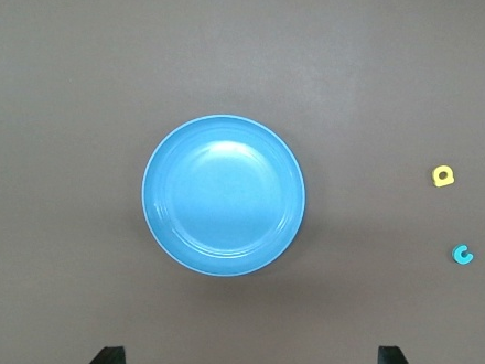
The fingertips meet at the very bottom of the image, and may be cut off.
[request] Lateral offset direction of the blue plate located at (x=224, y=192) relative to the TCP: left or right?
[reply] left
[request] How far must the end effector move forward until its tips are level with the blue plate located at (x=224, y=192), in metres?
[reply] approximately 0.375 meters
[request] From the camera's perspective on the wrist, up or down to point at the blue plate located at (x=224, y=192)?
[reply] up
